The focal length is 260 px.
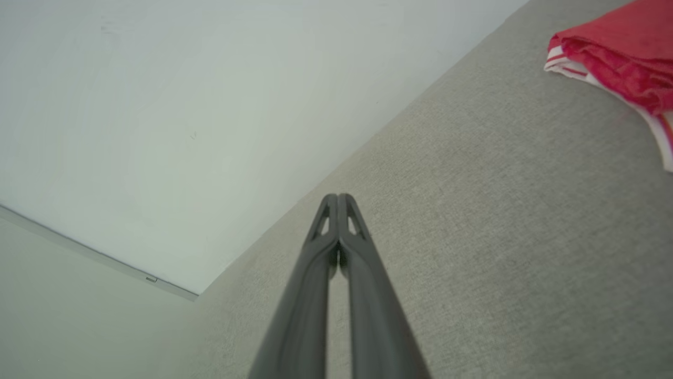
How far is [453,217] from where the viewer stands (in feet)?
0.703

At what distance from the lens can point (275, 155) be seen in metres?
0.687

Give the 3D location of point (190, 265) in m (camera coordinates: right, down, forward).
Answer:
(-0.543, 0.299, 0.960)

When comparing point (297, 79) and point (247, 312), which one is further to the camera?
point (297, 79)

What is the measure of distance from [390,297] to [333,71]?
58.7cm

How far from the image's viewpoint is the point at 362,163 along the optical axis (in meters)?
0.413

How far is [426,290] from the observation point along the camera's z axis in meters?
0.193

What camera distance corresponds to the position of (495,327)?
5.90 inches

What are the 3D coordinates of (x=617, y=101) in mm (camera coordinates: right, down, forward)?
(199, -59, 170)

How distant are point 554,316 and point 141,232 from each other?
3.527 feet

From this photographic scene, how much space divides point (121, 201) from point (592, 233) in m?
1.050

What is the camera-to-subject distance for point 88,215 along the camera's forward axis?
0.829 metres

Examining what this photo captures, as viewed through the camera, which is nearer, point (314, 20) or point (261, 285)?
point (261, 285)

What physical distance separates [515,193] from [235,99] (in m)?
0.601

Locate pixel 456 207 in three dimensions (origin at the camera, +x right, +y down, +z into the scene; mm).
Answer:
(104, 18, 218)

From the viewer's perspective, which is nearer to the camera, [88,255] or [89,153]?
[89,153]

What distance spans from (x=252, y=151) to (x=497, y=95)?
22.55 inches

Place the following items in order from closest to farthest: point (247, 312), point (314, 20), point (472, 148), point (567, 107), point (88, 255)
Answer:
1. point (567, 107)
2. point (472, 148)
3. point (247, 312)
4. point (314, 20)
5. point (88, 255)

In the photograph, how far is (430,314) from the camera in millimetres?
181

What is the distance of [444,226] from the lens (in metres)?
0.215

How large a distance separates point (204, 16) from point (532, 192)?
638 millimetres

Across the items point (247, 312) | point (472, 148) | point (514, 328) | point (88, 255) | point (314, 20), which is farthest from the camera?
point (88, 255)

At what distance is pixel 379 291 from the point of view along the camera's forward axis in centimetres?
6.1
